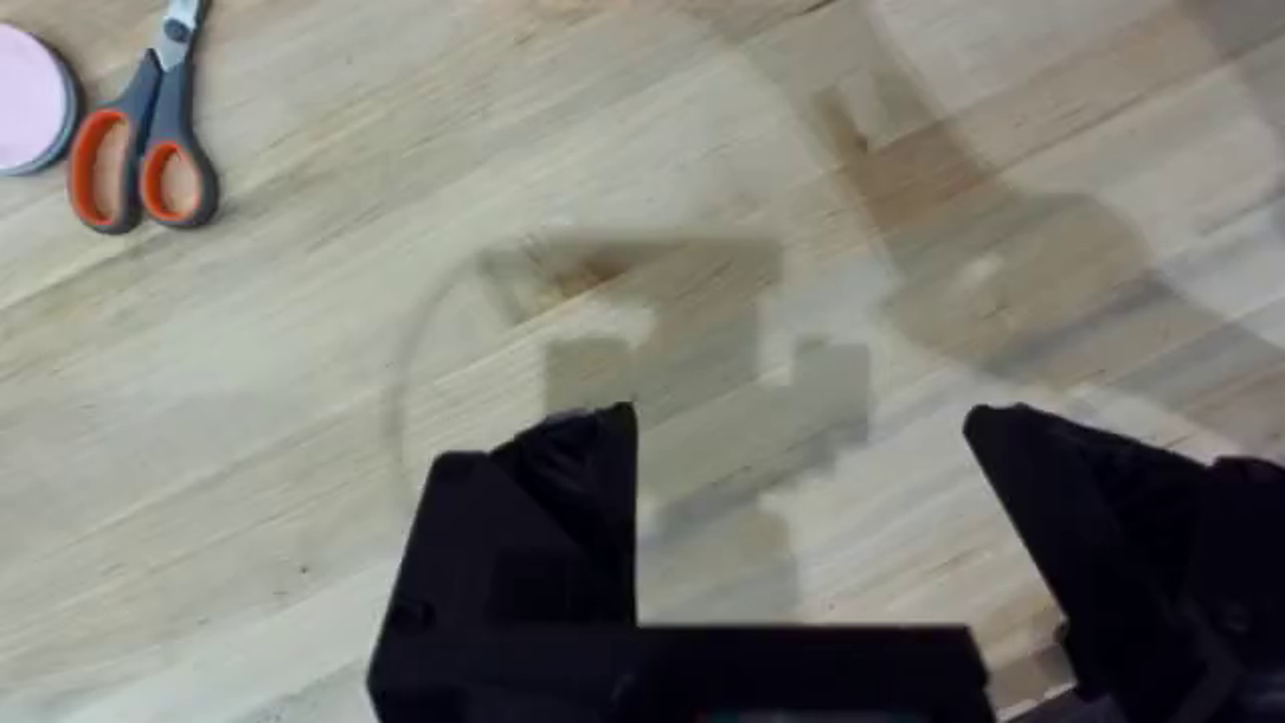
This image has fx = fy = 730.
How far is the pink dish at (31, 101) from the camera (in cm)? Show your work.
Physical span ≈ 6.9 cm
Edges: (42, 41), (42, 167)
Span in the image = 167 - 41 = 126 px
Distance = focal length * physical span / span in the image = 730 * 6.9 / 126 = 40.0 cm
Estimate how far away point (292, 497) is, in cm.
43.6
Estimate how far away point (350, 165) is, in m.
0.42
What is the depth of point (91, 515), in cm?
43.1
